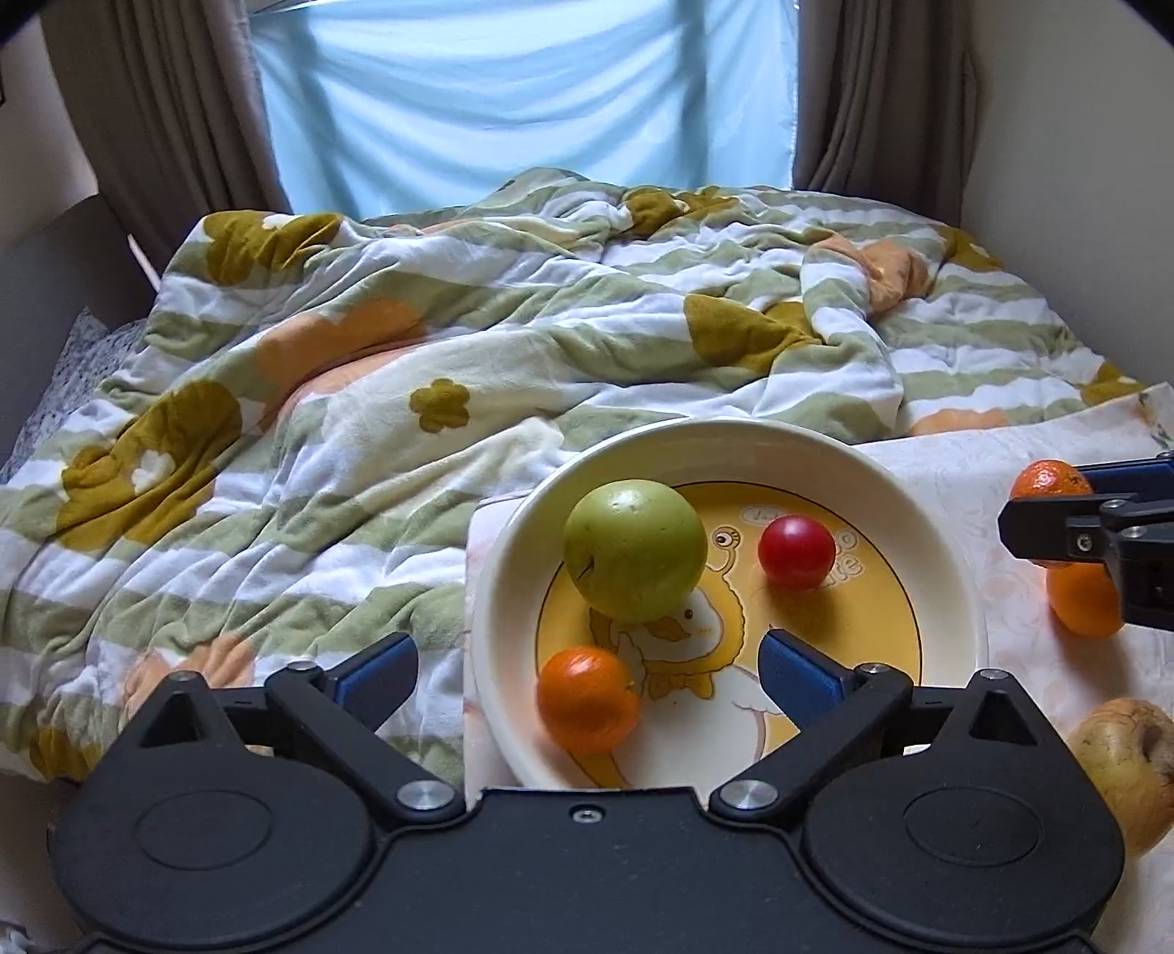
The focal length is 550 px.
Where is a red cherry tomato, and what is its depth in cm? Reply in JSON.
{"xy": [797, 548], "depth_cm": 20.3}
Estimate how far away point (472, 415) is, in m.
0.561
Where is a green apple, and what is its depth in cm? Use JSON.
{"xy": [633, 538], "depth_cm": 18.7}
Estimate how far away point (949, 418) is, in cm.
49.6
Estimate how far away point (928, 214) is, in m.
1.058
